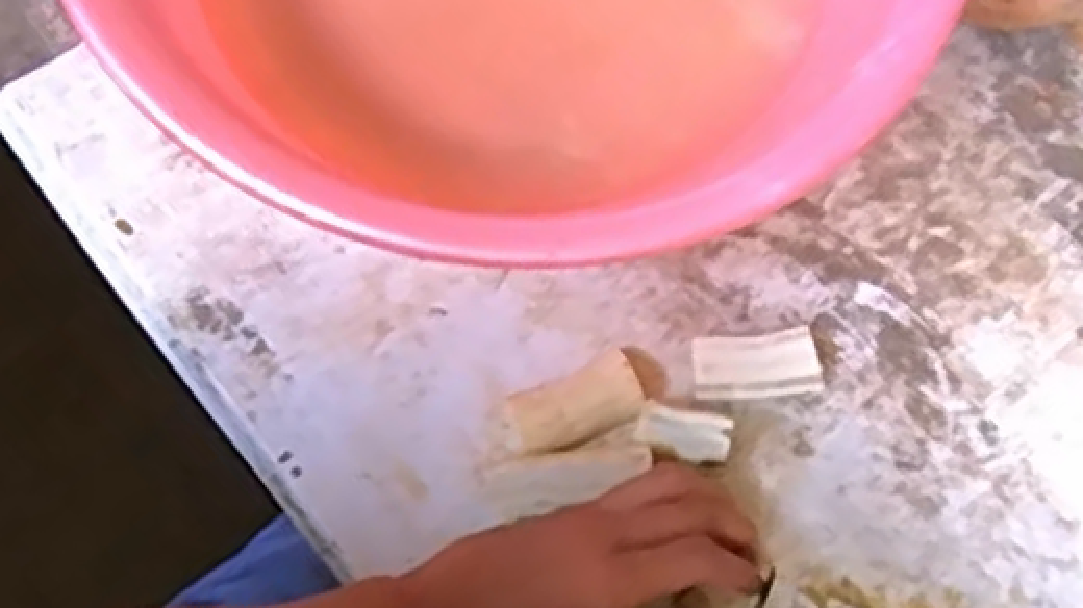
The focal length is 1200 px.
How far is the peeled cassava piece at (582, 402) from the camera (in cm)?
53.9
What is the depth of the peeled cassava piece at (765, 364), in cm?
55.4
